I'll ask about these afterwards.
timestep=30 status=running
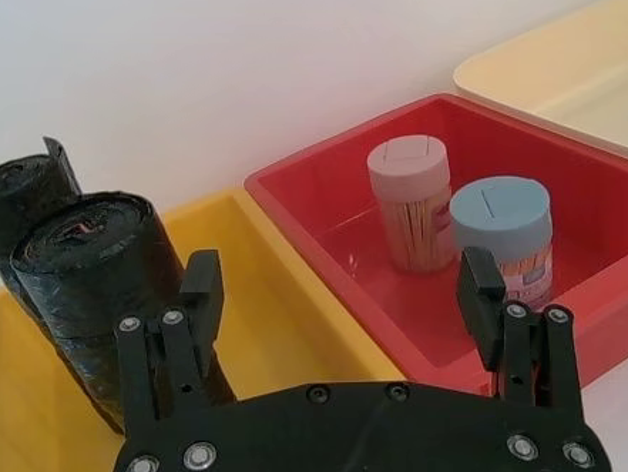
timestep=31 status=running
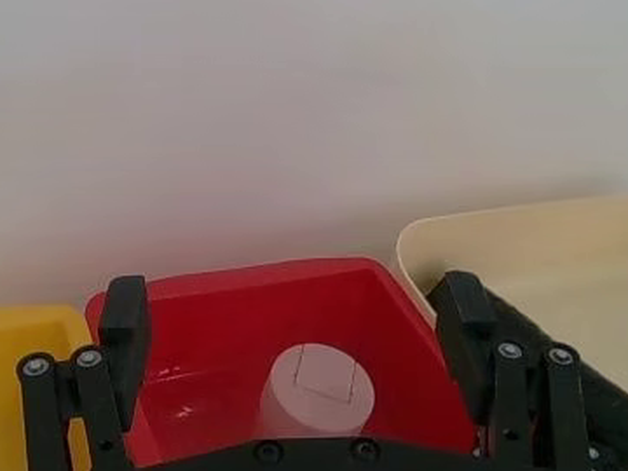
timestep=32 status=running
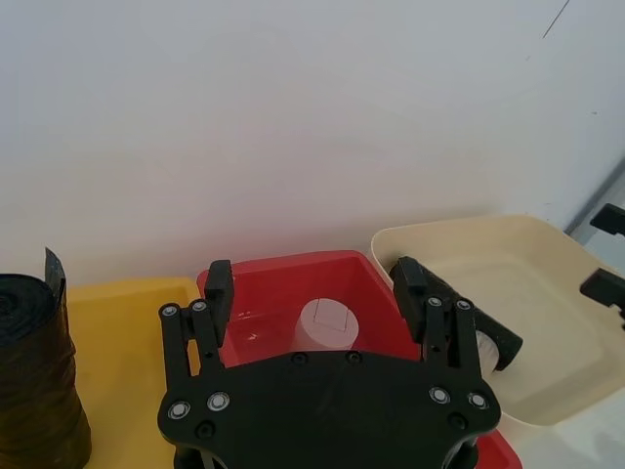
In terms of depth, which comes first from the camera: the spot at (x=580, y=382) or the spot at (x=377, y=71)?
the spot at (x=377, y=71)
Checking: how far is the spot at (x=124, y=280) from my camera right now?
326 mm
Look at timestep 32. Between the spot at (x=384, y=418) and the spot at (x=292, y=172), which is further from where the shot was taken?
the spot at (x=292, y=172)
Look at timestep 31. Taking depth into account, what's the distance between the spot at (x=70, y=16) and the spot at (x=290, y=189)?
173 mm
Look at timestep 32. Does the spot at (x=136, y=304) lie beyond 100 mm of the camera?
yes
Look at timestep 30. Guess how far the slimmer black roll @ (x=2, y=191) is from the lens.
242 mm
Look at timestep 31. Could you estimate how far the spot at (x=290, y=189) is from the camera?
416 mm
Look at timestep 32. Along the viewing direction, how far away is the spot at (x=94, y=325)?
312 mm
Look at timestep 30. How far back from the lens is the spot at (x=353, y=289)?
274 mm
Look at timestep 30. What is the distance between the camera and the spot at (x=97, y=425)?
338 mm
